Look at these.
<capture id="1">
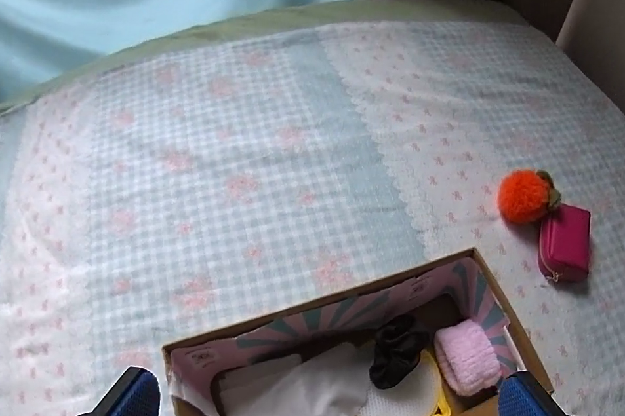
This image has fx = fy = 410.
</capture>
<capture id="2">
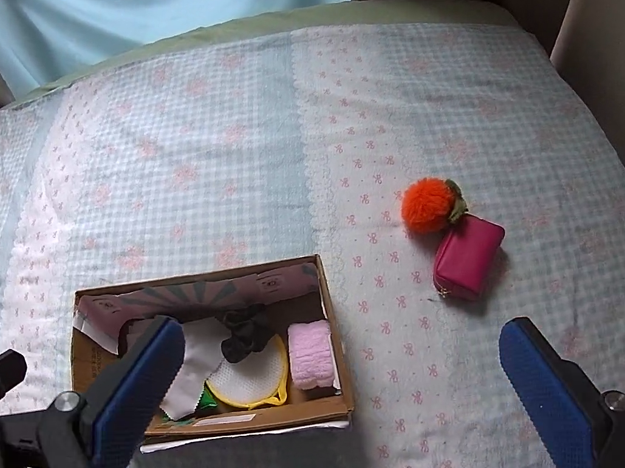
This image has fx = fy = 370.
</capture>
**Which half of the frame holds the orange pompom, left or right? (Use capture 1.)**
right

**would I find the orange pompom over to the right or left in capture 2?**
right

